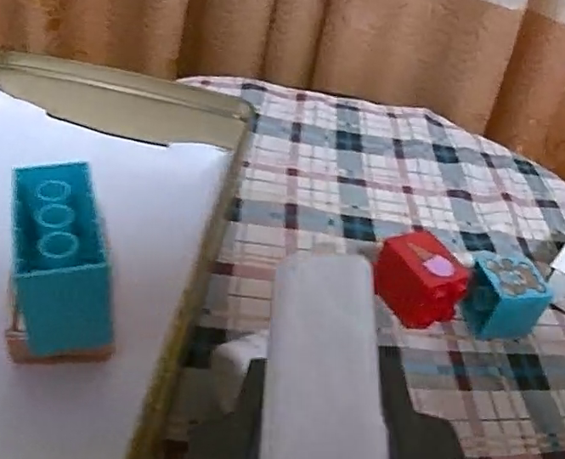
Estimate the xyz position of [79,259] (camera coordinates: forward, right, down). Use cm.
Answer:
(16.2, -6.7, 1.0)

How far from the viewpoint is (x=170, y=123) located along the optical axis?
320 mm

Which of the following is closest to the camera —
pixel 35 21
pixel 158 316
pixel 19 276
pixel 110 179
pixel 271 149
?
pixel 19 276

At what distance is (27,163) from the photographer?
0.921ft

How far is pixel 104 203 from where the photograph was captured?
27.2 centimetres

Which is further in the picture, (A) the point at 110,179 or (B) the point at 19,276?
(A) the point at 110,179

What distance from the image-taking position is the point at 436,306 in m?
0.248

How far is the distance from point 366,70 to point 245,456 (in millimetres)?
456

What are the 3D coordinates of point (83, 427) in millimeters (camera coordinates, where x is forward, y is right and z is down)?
(168, -73, 71)

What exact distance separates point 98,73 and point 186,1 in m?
0.192

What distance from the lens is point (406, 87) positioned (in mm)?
498

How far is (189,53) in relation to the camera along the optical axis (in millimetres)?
503

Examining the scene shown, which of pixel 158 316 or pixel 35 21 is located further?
pixel 35 21

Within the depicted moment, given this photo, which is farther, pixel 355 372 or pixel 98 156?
pixel 98 156

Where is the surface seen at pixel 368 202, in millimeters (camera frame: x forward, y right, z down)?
(341, 57, -18)

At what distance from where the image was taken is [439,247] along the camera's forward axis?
263 millimetres

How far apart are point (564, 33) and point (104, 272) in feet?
1.672

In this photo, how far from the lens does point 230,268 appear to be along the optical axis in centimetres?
26.9

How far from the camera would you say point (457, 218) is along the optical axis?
1.134ft

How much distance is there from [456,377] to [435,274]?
0.052 m

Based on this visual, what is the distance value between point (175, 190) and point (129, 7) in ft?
0.955

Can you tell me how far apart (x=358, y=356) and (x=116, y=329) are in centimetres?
13.9

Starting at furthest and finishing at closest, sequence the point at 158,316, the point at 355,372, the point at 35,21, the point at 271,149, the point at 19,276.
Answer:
the point at 35,21 → the point at 271,149 → the point at 158,316 → the point at 19,276 → the point at 355,372
